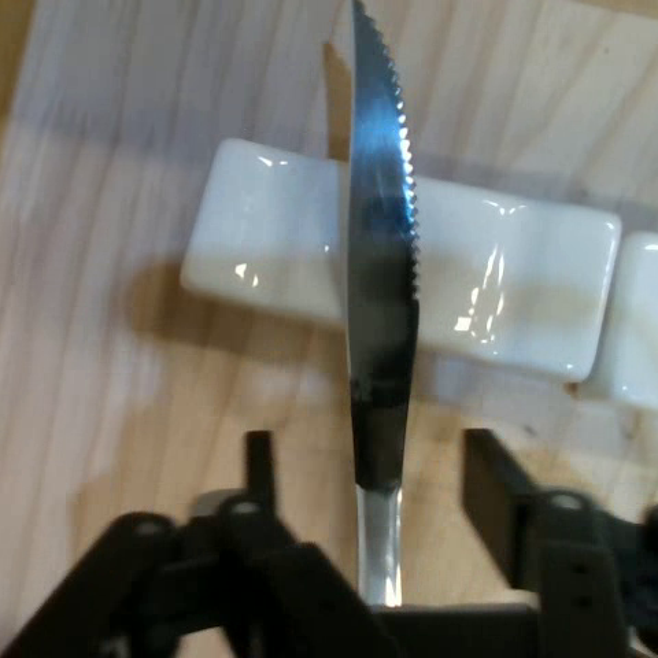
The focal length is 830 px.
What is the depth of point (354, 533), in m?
0.232
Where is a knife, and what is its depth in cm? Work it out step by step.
Location: (381, 229)
Edges: (347, 302), (417, 302)
Apparent size = 417 - 347 = 70 px
Actual size ≈ 1.7 cm
Depth = focal length × actual size / apparent size = 830 × 1.7 / 70 = 20.2 cm
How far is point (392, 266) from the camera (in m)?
0.205
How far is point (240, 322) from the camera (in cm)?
23.7
